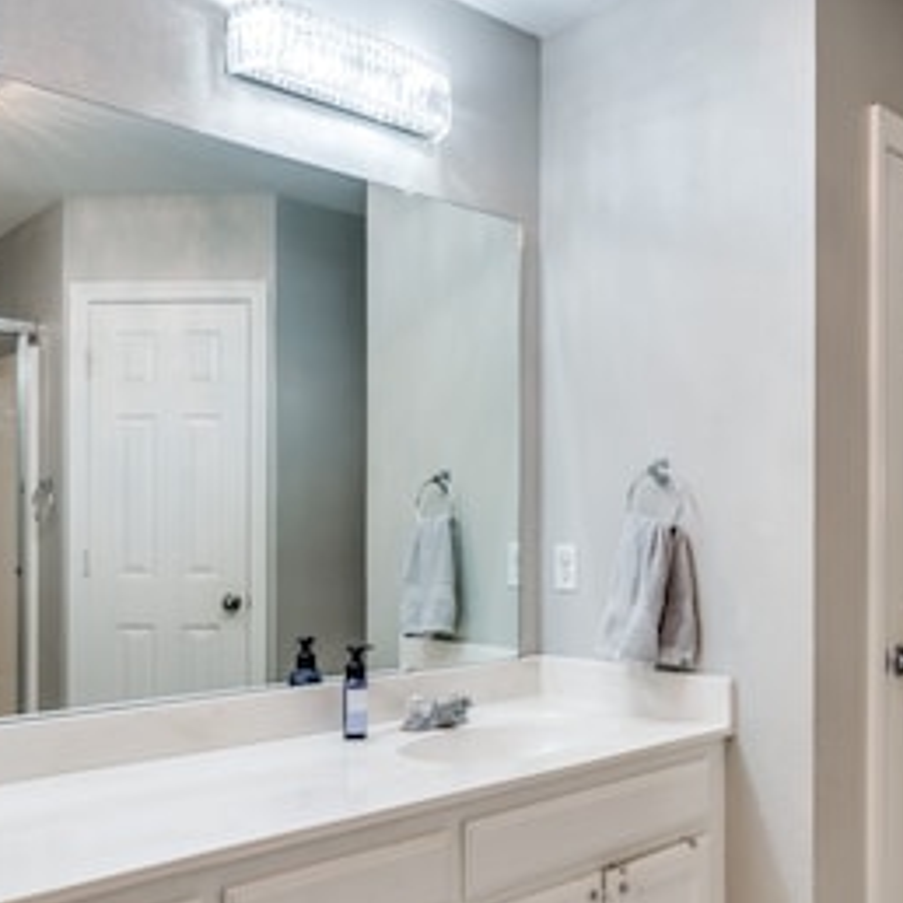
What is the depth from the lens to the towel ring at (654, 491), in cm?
223.4
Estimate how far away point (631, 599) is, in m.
2.178
